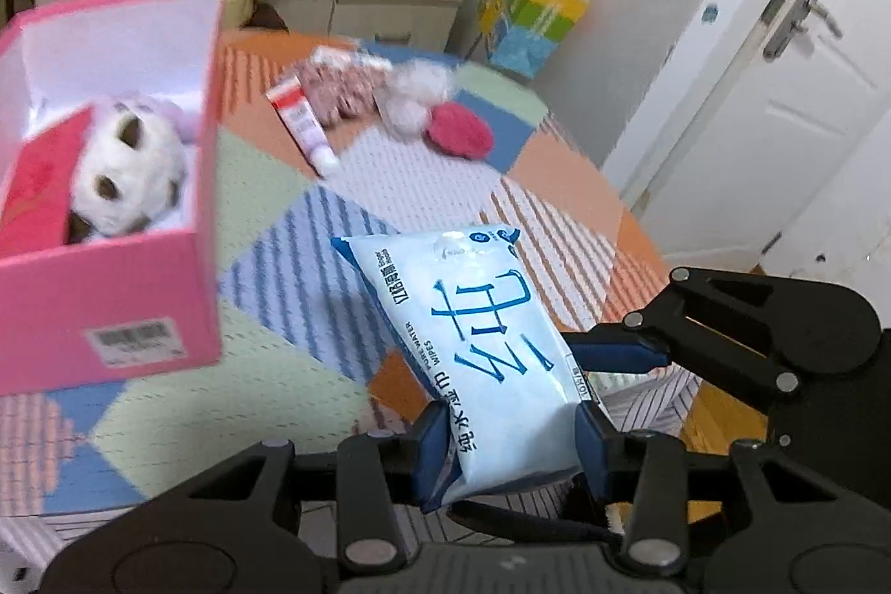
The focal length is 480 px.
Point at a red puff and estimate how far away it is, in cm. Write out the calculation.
Pixel: (458, 131)
Opposite edges: (429, 122), (494, 141)
Span in pixels = √((494 − 429)² + (141 − 122)²) = 68 px
Real span ≈ 5.9 cm
Depth = focal length × real span / span in pixels = 480 × 5.9 / 68 = 41.6 cm
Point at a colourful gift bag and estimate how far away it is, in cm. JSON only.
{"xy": [534, 17], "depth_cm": 75.6}
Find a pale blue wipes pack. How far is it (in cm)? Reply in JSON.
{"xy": [477, 353], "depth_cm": 16.4}
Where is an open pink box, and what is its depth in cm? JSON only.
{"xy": [116, 314], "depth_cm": 16.1}
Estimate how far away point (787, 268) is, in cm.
150.8
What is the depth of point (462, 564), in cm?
5.8
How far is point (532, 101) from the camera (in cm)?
56.2
